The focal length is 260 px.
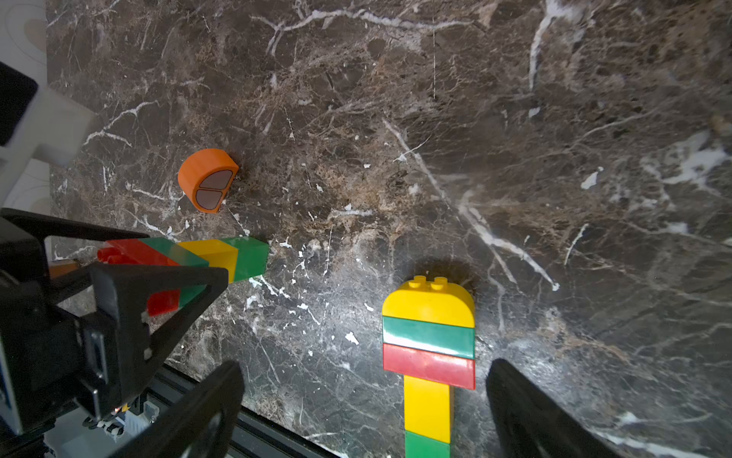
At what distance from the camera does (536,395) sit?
0.074 m

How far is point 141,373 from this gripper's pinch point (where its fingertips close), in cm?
12.5

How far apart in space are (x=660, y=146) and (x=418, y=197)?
0.143m

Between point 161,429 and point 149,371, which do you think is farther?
point 149,371

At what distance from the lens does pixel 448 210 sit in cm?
19.9

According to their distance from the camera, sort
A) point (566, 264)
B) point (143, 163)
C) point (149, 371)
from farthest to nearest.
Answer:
1. point (143, 163)
2. point (566, 264)
3. point (149, 371)

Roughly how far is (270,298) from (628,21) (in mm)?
342

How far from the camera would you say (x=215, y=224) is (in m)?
0.311

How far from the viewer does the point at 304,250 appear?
257 millimetres

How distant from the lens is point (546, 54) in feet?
0.556

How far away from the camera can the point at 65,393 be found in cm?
12.2

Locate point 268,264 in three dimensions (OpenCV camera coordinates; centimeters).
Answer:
(-10.4, 3.7, 27.7)

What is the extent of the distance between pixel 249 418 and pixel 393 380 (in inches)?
7.54

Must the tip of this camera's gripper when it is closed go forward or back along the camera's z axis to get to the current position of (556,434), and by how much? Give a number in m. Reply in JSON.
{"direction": "back", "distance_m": 0.032}

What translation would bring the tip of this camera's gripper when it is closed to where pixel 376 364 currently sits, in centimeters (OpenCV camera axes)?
(1.0, 6.3, 13.4)

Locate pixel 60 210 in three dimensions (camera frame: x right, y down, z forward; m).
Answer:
(-0.583, -0.031, 0.491)

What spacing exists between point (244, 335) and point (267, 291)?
6.4 centimetres

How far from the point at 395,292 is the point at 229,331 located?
23.2 cm

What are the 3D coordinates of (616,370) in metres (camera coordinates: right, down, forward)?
(0.158, 0.083, 0.161)

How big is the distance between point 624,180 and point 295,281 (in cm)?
26.5

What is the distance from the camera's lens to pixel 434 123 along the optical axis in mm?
201

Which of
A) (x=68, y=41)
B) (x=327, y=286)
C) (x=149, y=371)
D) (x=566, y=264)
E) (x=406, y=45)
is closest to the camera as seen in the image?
(x=149, y=371)

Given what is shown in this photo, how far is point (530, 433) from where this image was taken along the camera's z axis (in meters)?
0.073

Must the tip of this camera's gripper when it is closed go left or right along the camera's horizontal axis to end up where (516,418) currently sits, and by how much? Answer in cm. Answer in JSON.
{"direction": "right", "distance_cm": 4.6}

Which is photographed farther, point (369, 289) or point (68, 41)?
point (68, 41)

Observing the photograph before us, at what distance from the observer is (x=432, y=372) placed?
177 mm
